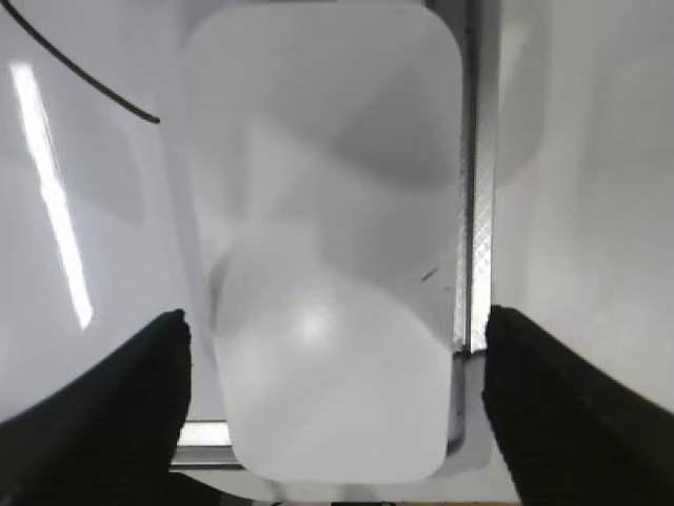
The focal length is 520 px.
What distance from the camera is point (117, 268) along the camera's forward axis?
0.164 m

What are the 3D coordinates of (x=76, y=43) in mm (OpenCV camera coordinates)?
(-70, -51, 139)

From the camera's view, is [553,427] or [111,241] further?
[111,241]

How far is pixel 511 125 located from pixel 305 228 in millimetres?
71

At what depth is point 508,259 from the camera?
16.6 centimetres

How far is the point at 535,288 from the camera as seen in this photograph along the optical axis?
0.555 ft

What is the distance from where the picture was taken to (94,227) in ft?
0.522

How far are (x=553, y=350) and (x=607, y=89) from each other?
0.087 meters

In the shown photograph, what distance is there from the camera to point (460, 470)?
177mm

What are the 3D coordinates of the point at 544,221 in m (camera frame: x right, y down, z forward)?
(0.063, -0.004, 0.160)

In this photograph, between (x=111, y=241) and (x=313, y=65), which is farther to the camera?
(x=111, y=241)

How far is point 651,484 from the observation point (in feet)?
0.205

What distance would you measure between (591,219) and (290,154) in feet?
0.323

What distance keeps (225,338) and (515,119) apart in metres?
0.101

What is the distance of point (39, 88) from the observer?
144 mm

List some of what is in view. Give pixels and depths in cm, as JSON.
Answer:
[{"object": "eraser", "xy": [328, 211], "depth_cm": 12.0}]

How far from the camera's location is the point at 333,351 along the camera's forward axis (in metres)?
0.132

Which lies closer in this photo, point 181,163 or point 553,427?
point 553,427
